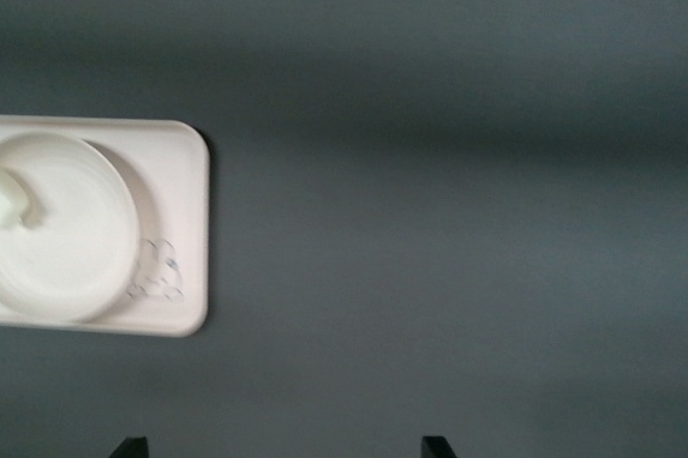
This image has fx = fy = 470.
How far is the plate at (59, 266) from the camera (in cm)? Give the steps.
Actual size: about 20.0 cm
Opposite edges: (30, 316), (66, 136)
Apparent size = sqrt((66 - 30)^2 + (316 - 136)^2) = 184 px
Distance from the camera = focal length * actual size / apparent size = 470 * 20.0 / 184 = 51.1 cm
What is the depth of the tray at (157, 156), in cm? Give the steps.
Actual size: about 22.7 cm
Opposite edges: (61, 329), (68, 118)
Apparent size = sqrt((68 - 61)^2 + (329 - 118)^2) = 211 px
Distance from the camera = focal length * actual size / apparent size = 470 * 22.7 / 211 = 50.6 cm
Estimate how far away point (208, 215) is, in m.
0.487
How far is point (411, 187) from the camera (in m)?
0.471
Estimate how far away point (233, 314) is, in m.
0.502
